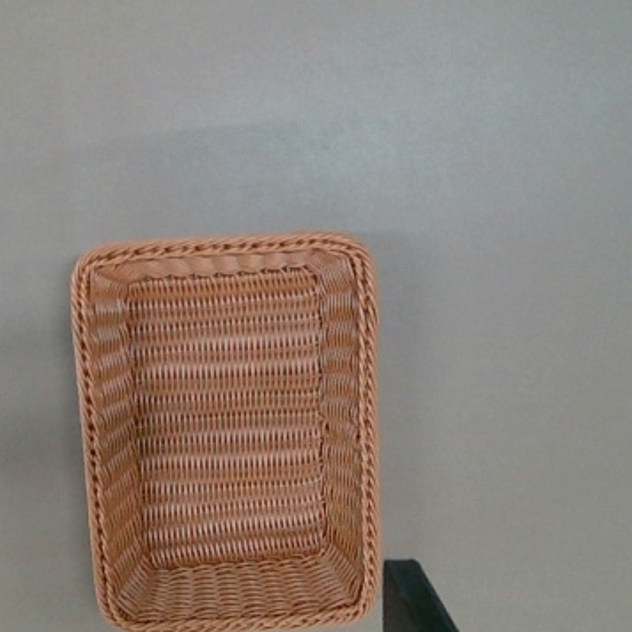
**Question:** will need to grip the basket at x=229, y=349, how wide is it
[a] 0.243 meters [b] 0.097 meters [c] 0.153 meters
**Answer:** [a]

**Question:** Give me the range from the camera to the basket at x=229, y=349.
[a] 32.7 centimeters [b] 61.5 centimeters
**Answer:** [b]

